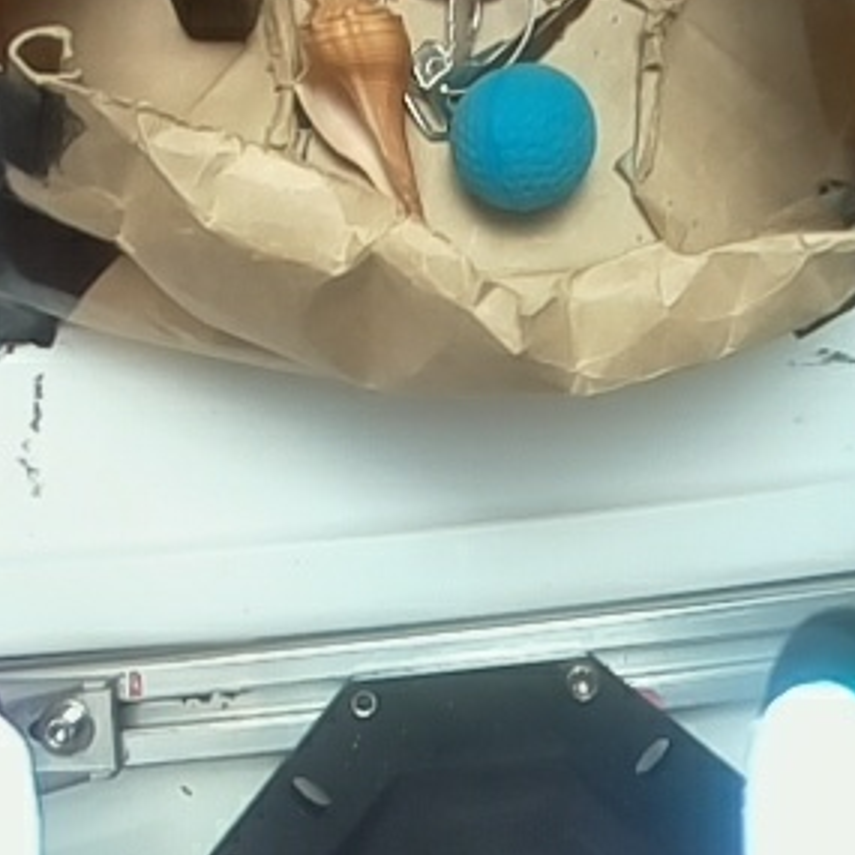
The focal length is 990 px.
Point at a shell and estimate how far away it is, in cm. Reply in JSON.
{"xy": [358, 52], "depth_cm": 28.3}
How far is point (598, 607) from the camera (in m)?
0.298
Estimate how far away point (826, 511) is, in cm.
29.7
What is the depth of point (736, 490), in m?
0.298
